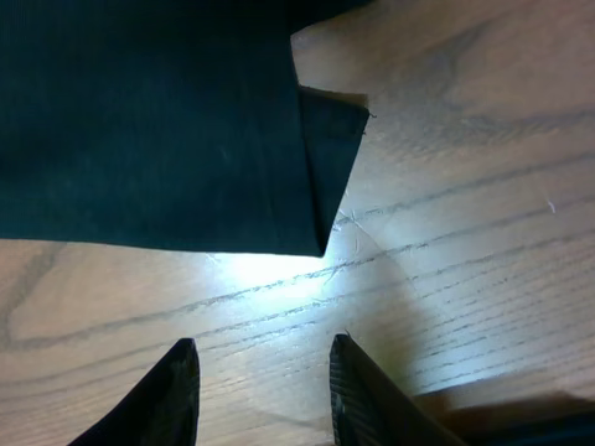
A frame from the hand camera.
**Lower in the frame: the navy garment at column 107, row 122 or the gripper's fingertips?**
the gripper's fingertips

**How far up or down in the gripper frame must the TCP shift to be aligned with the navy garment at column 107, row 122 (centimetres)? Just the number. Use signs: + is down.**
-4.3

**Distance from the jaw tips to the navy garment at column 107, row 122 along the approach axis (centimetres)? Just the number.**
7.9

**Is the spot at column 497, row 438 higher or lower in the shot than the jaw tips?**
lower

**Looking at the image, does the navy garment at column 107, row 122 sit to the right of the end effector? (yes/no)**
no

